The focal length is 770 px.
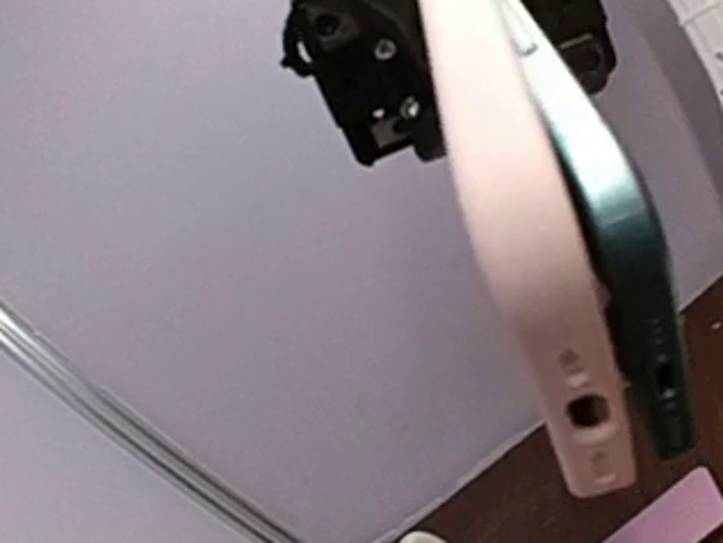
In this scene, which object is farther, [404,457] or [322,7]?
[404,457]

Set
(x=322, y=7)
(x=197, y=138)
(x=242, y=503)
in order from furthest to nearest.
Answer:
(x=242, y=503) → (x=197, y=138) → (x=322, y=7)

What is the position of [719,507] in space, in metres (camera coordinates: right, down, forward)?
(0.256, 0.169, 0.491)

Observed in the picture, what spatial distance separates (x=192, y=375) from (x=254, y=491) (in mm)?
189

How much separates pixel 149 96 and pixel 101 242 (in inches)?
7.46

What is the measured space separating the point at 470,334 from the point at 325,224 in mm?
202

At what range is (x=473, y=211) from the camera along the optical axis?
8.5 cm

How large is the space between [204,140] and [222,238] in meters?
0.113

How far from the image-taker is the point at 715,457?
54.0 centimetres

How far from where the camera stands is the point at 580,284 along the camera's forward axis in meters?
0.082

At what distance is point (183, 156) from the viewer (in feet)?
2.685

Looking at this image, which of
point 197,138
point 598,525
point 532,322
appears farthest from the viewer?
point 197,138

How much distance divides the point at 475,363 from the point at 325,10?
2.162 feet

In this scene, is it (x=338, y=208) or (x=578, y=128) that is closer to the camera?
(x=578, y=128)

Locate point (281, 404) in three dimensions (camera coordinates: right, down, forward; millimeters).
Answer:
(-99, 162, 932)

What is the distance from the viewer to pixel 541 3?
239 mm

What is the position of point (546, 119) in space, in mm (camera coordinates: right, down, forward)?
(22, -18, 89)

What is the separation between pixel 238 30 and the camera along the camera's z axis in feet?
2.470

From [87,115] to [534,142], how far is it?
81.8cm

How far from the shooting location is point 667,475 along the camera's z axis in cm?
57.5

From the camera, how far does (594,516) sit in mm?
616

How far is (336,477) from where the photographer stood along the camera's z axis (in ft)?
3.164

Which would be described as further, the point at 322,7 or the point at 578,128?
the point at 322,7
